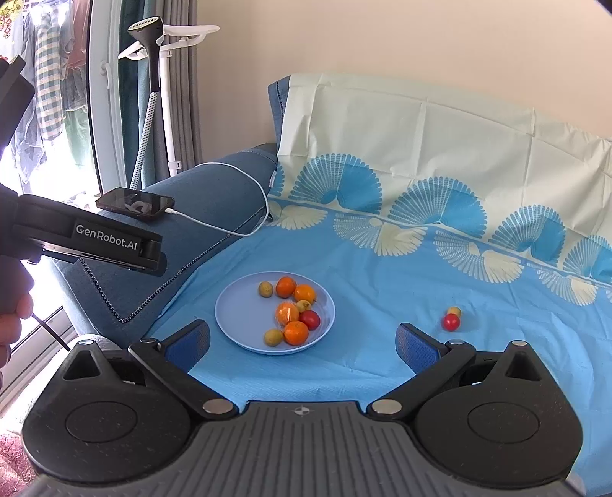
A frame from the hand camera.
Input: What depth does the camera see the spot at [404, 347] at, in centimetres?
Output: 12.2 cm
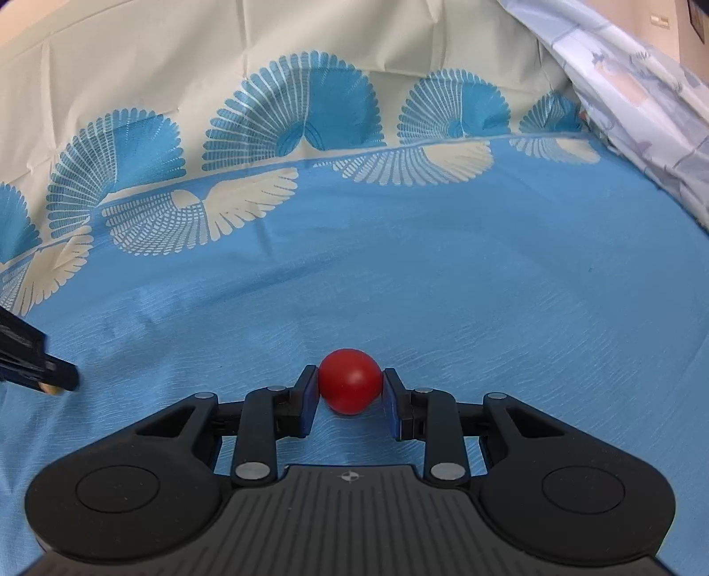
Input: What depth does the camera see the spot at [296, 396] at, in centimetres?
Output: 10.0 cm
